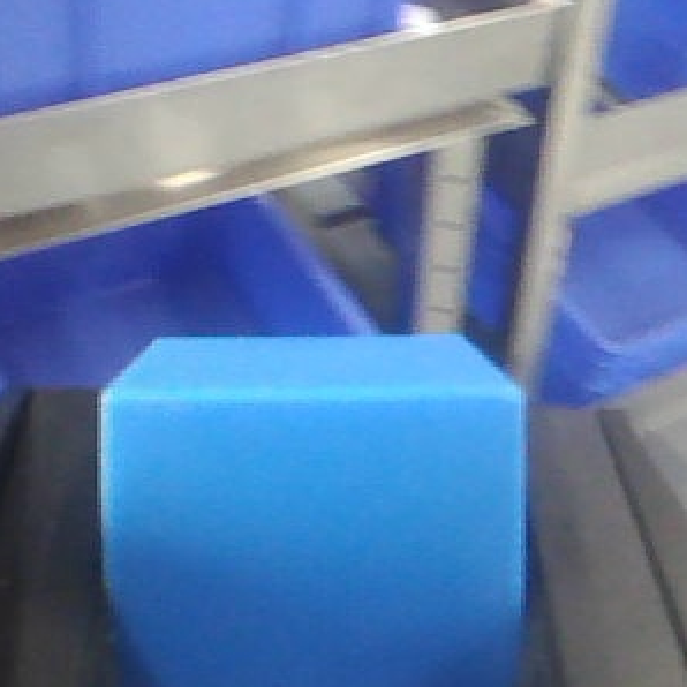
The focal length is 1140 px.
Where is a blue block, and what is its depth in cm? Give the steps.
Pixel: (316, 492)
Edges: (107, 572), (522, 568)
Size in the image = sqrt((522 - 107)^2 + (572 - 568)^2) = 415 px
True size ≈ 3.6 cm
Depth = focal length * true size / size in the image = 1140 * 3.6 / 415 = 9.9 cm
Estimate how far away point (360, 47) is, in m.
0.745
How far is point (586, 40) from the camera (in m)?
0.983
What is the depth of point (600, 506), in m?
0.101
